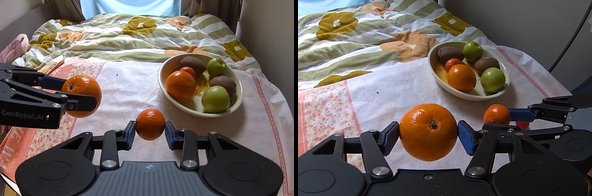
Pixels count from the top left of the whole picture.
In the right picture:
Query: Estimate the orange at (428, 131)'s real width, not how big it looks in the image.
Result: 5 centimetres
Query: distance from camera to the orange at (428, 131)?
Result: 14 centimetres
